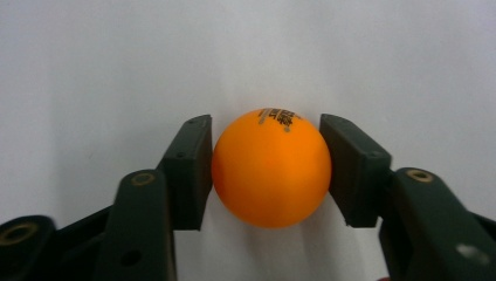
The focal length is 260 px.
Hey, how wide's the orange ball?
0.040 m
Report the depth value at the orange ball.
0.076 m
